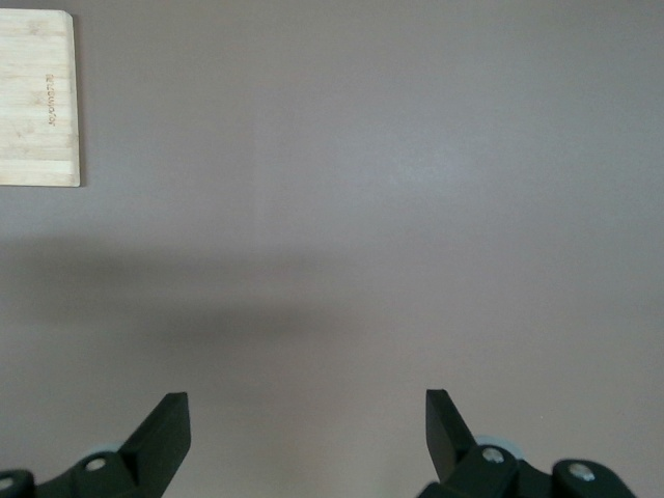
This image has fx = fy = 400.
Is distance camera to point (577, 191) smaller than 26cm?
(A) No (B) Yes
A
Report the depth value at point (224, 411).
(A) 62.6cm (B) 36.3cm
A
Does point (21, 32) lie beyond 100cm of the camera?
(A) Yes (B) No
B
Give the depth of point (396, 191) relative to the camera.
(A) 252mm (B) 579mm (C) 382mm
B
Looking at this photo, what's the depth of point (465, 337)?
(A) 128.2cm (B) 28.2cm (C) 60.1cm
C
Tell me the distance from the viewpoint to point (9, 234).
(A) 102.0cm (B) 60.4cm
B
